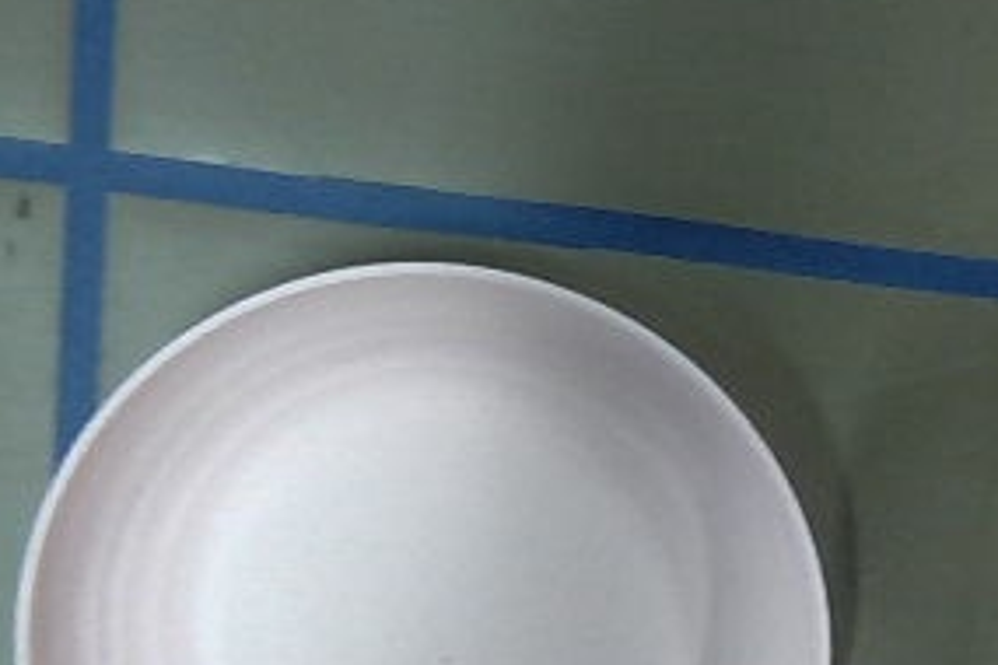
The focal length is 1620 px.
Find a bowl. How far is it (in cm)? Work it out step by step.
Location: (425, 593)
Opposite edges: (19, 647), (828, 647)
Size in pixels = 828 - 19 = 809 px
Physical size ≈ 19.9 cm
Depth = focal length × physical size / size in pixels = 1620 × 19.9 / 809 = 39.8 cm
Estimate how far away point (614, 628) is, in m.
0.43
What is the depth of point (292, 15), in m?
0.40
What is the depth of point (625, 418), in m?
0.41
